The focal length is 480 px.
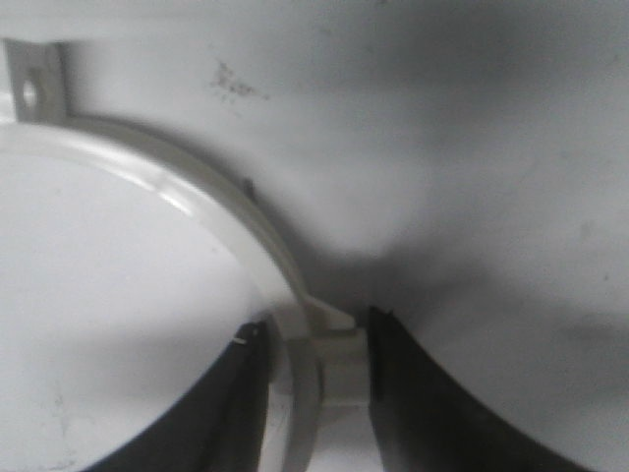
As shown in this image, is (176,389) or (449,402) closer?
(449,402)

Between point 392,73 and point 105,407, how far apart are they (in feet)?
0.379

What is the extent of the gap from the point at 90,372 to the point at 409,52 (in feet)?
0.379

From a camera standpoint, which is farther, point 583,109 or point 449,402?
point 583,109

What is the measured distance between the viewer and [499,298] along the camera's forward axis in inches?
5.06

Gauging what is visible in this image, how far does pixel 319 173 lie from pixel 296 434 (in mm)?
62

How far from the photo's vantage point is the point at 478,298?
0.421ft

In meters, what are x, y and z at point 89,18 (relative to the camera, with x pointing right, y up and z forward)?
(-0.050, 0.046, 0.110)

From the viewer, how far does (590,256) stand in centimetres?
12.6

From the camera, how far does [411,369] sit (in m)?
0.087

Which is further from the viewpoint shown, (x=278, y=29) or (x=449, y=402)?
(x=278, y=29)

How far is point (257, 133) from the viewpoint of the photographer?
0.117 meters

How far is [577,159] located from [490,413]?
75 millimetres

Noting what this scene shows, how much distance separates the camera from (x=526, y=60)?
0.376 ft

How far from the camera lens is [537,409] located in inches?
5.37

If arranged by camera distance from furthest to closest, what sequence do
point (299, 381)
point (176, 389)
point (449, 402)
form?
point (176, 389) → point (299, 381) → point (449, 402)

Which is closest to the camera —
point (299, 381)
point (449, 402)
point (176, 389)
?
point (449, 402)

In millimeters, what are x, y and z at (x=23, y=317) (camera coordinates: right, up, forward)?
(-75, -24, 127)

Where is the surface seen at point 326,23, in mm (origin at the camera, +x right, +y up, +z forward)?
(4, 46, 112)

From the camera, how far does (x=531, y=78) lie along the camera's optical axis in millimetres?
116

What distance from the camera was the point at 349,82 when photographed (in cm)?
11.5

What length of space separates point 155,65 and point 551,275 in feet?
0.366

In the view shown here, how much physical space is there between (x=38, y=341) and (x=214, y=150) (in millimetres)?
70
